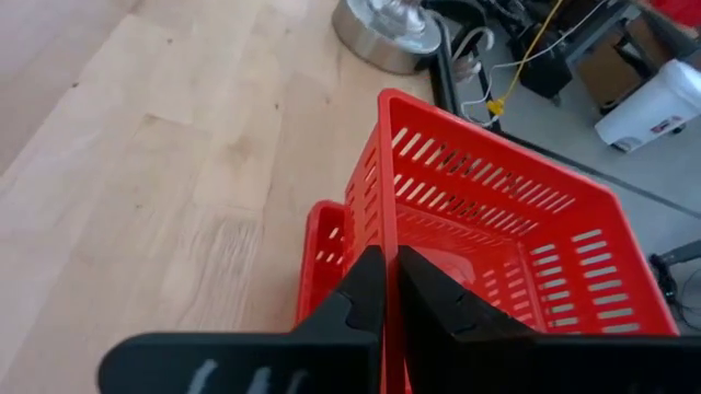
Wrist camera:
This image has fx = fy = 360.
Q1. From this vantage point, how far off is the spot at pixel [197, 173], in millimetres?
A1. 237 mm

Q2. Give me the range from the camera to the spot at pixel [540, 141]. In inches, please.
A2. 88.4 in

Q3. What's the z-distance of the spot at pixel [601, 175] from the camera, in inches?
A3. 92.6 in

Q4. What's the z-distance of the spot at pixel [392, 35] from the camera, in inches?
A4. 14.7 in

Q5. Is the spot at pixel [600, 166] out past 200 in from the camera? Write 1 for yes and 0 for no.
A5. 0

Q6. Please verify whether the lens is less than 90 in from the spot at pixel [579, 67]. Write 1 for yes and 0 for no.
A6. 0

